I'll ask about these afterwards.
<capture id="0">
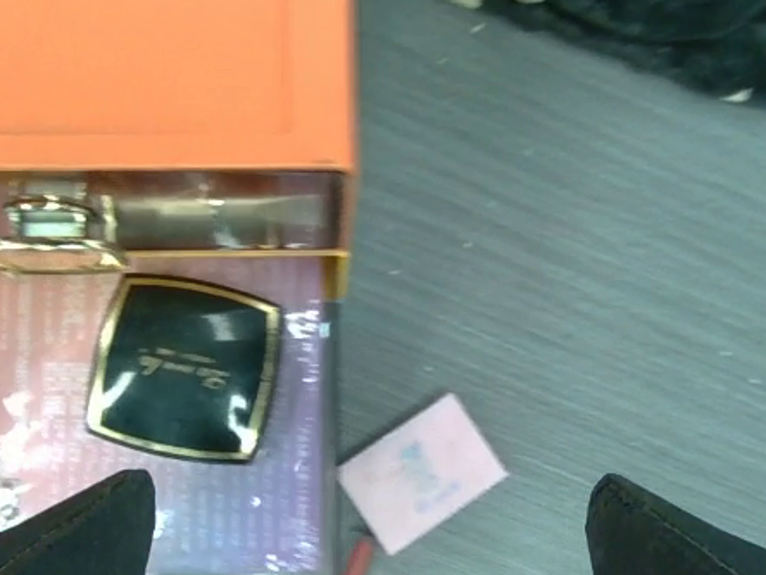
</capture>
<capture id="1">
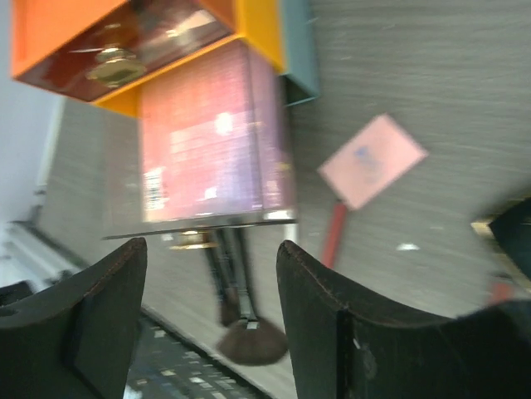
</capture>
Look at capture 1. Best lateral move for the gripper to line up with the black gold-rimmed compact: right.
